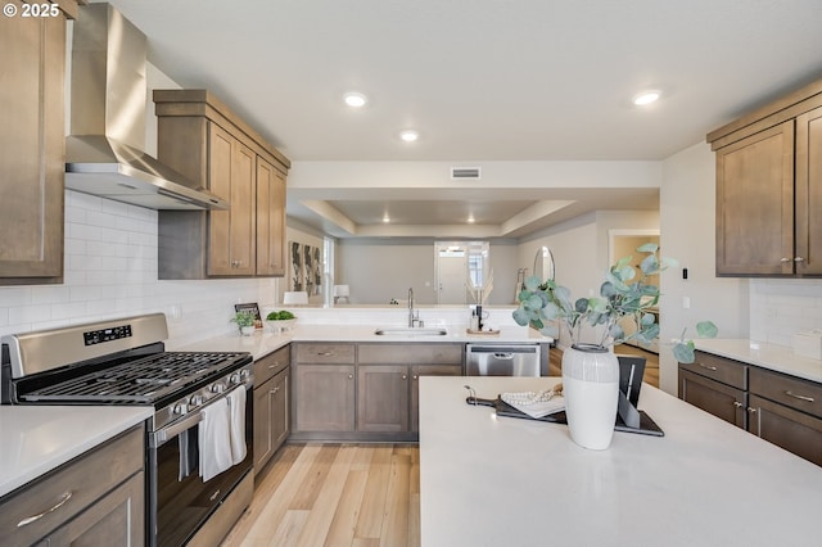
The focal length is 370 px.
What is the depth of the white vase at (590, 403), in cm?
109.5
